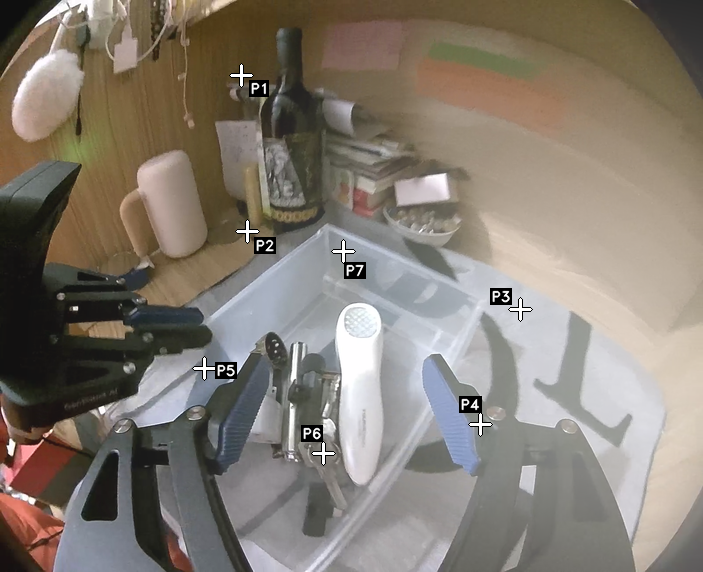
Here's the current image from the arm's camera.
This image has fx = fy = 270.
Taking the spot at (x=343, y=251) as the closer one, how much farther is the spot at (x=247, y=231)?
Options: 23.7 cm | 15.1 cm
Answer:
15.1 cm
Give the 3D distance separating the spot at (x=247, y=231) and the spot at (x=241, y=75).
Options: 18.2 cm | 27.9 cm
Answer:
27.9 cm
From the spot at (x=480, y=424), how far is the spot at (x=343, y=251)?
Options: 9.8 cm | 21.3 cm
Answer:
21.3 cm
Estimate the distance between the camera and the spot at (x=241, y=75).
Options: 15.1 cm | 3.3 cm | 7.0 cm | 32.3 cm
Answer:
32.3 cm
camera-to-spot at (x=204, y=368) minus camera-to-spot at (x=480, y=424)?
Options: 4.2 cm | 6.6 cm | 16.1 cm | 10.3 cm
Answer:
16.1 cm
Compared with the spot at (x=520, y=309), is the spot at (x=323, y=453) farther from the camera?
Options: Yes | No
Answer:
No
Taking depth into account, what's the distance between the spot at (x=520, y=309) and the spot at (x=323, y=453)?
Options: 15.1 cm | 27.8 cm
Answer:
27.8 cm
